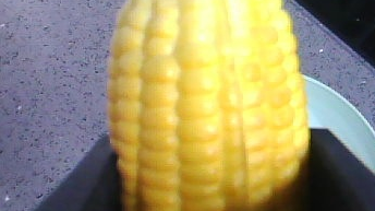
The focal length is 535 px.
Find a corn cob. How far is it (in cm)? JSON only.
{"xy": [205, 122], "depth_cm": 9.6}
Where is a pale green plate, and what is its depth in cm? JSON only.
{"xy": [351, 133], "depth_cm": 48.4}
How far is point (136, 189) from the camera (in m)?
0.101
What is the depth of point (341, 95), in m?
0.524
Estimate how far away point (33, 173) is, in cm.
42.6
